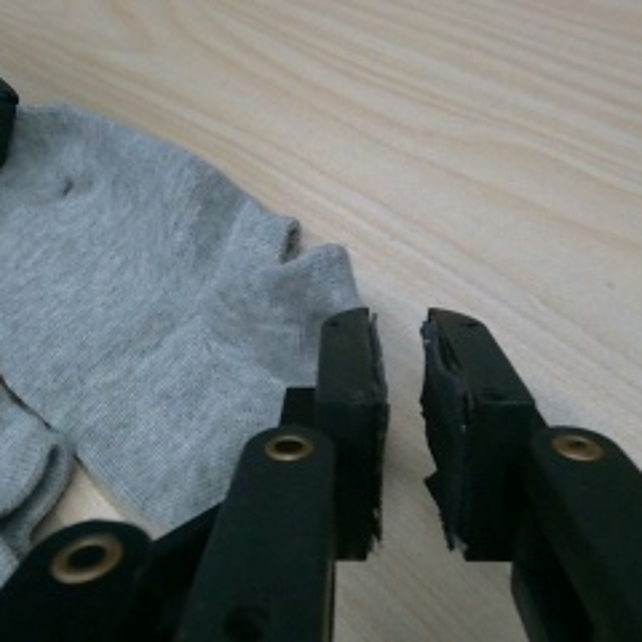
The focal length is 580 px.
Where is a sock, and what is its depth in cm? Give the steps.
Location: (129, 287)
Edges: (22, 400), (208, 165)
Apparent size = sqrt((208 - 22)^2 + (400 - 165)^2) = 300 px
Physical size: about 7.8 cm
Depth = focal length * physical size / apparent size = 580 * 7.8 / 300 = 15.1 cm
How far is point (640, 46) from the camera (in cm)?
17.8
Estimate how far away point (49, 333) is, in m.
0.152
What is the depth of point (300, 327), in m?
0.125
